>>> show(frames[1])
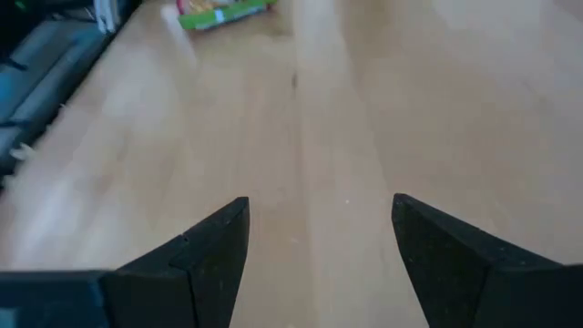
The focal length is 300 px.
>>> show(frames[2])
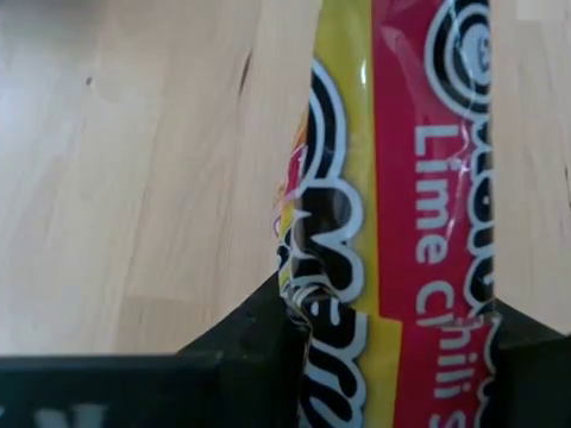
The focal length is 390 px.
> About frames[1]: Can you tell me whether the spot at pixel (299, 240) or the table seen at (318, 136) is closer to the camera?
The spot at pixel (299, 240)
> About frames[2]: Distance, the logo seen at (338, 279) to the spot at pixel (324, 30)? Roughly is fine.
Approximately 4 centimetres
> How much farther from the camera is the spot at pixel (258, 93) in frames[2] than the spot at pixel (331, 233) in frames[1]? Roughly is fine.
4 centimetres
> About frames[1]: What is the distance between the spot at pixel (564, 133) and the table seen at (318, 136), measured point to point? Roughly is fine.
Approximately 15 centimetres
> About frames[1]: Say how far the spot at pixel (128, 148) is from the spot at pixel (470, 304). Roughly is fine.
Approximately 24 centimetres
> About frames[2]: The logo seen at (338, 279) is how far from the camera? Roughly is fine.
Approximately 6 centimetres
